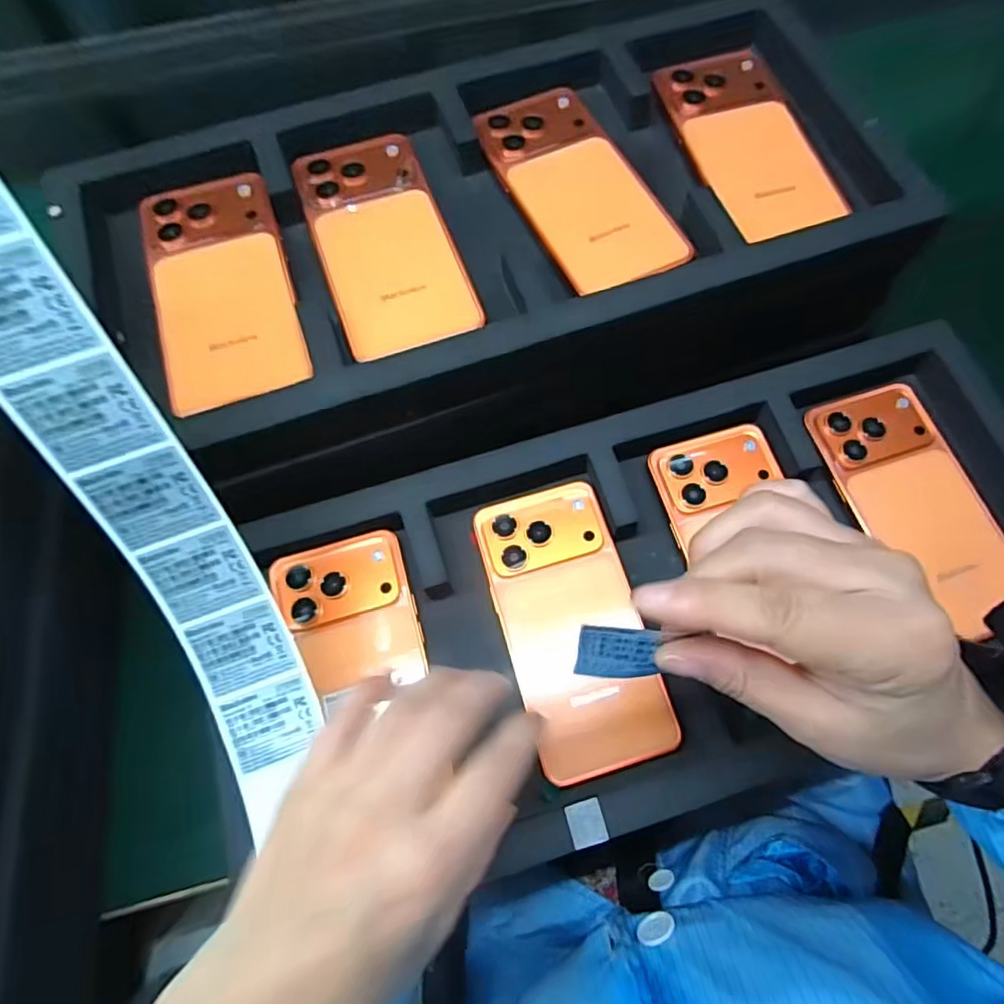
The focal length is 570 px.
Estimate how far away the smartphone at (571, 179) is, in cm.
34.7
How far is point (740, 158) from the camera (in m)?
0.35
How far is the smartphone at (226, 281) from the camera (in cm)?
32.0
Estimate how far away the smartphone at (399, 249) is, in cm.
33.2
